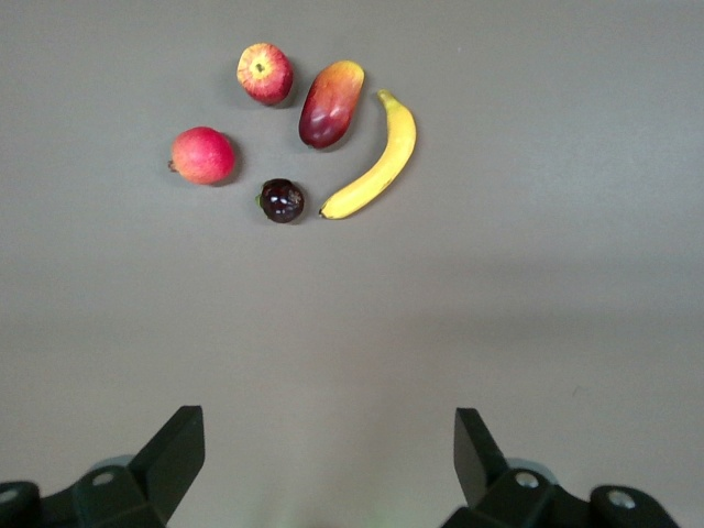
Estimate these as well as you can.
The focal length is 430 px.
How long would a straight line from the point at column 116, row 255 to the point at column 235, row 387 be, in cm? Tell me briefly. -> It's about 26.8 cm.
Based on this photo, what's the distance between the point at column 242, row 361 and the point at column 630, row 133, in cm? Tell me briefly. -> 65.2 cm
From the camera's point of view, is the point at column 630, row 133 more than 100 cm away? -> nope
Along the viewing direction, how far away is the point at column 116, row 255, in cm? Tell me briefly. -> 63.3 cm.
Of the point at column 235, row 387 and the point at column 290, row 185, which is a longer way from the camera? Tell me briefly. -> The point at column 235, row 387 is the more distant one.
